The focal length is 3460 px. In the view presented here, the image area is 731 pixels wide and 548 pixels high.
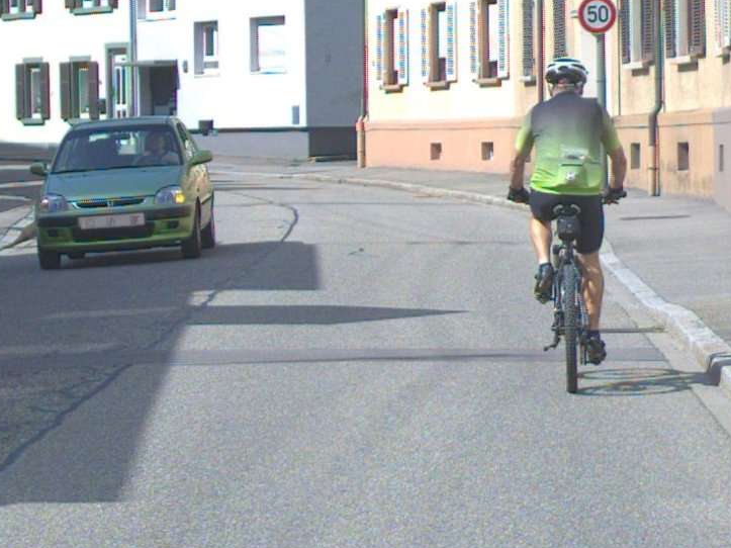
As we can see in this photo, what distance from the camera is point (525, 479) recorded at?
14152mm

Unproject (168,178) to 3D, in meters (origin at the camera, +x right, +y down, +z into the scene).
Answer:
(-1.99, -0.96, 35.01)

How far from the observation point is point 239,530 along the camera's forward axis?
1250 cm

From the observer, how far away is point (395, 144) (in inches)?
2874

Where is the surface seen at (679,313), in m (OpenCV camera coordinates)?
(2.21, 0.28, 24.29)

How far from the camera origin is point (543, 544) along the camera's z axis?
12089 millimetres

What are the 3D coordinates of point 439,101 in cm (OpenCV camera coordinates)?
(149, -347, 6990)

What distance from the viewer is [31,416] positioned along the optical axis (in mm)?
17091

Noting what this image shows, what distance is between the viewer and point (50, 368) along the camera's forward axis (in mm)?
19976

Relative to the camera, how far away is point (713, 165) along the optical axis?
4700 centimetres

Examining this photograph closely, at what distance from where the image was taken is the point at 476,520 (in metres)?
12.8

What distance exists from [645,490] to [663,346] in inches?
299

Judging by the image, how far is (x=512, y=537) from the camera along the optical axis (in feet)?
40.3
